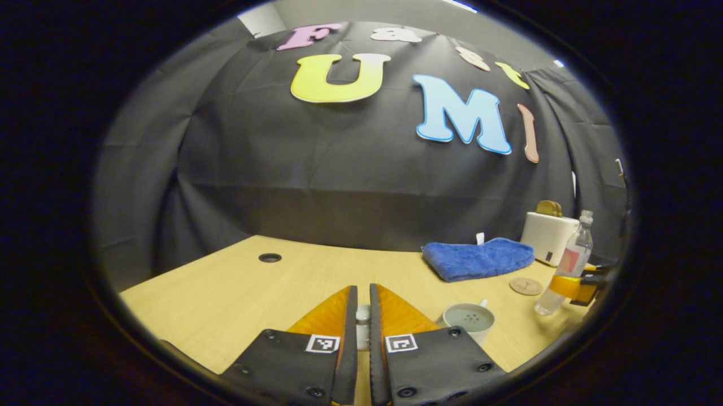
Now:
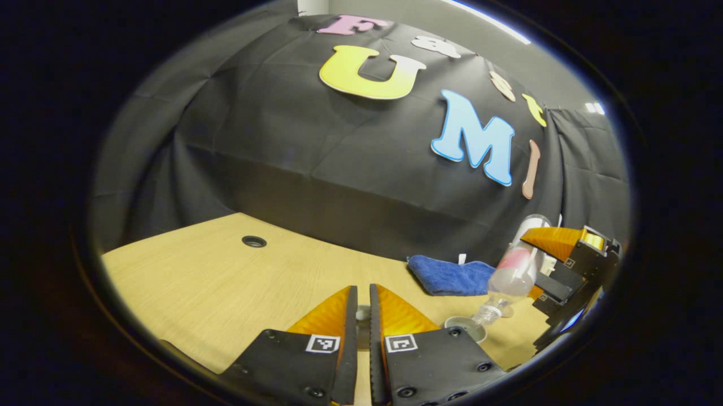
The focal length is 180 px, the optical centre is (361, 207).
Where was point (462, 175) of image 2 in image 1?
[458, 154]
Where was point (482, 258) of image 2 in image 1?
[502, 234]
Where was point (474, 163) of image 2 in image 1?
[466, 139]
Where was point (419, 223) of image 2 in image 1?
[426, 211]
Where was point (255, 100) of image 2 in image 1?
[240, 129]
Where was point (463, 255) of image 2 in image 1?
[481, 234]
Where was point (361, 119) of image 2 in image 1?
[341, 124]
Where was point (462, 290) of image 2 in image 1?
[481, 271]
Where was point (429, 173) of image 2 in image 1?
[423, 160]
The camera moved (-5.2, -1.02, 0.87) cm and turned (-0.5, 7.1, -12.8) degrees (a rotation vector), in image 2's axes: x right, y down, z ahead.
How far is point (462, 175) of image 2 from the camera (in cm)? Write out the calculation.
Match in image 1: (458, 154)
Lens distortion: too large to triangulate
Depth ≈ 51.8 cm
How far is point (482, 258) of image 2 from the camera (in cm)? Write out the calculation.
Match in image 1: (502, 234)
Lens distortion: too large to triangulate
Depth ≈ 56.6 cm
